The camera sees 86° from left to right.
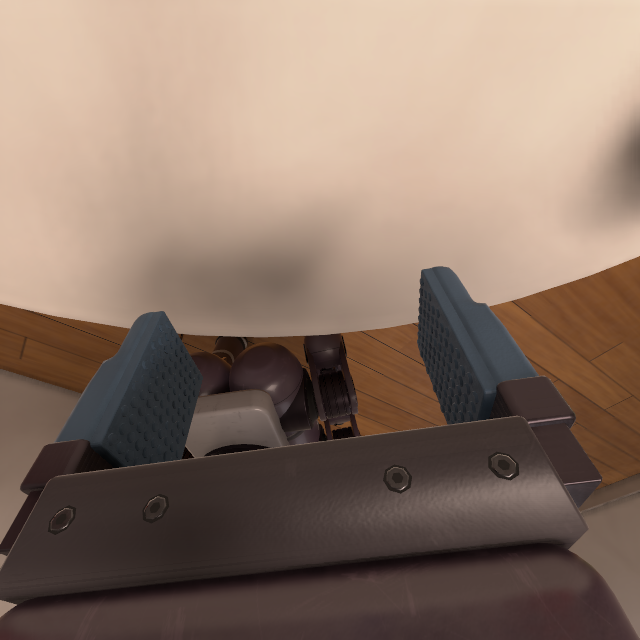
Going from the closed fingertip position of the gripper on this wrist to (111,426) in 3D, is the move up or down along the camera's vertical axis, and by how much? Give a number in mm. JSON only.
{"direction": "down", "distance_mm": 24}

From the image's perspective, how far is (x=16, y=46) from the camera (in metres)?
0.153

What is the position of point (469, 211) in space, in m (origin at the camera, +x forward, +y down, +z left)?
(0.214, -0.068, -0.094)

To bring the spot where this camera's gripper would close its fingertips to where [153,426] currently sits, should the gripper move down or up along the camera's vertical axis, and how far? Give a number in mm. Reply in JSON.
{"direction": "down", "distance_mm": 29}

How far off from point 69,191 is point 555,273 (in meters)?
0.321

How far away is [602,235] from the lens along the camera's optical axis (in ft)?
0.755

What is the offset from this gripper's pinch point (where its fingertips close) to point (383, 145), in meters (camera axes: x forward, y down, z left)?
(0.056, -0.099, -0.042)

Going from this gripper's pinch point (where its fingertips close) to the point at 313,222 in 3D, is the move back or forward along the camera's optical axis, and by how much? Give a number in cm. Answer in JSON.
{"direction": "forward", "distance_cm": 8.3}

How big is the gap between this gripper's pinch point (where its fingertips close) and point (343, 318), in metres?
0.138

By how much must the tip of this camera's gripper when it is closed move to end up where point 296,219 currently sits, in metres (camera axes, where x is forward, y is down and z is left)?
(0.081, -0.066, 0.007)

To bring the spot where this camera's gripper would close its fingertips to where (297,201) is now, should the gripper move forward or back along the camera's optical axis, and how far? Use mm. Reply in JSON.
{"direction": "forward", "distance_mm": 74}

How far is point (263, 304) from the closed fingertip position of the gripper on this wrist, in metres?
0.128

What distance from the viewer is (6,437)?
1215mm

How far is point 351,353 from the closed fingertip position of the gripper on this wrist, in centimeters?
126.5

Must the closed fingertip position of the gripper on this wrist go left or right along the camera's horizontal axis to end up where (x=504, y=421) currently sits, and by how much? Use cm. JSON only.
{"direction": "right", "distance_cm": 4.2}

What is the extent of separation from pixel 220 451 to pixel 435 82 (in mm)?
669

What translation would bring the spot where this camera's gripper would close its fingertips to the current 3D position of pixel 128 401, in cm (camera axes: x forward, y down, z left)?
(-3.6, 1.9, 4.5)

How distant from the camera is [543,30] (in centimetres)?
15.9

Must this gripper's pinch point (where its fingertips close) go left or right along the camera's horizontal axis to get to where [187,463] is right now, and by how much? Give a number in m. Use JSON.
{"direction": "left", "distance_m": 0.018}

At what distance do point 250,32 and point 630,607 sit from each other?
10.701ft
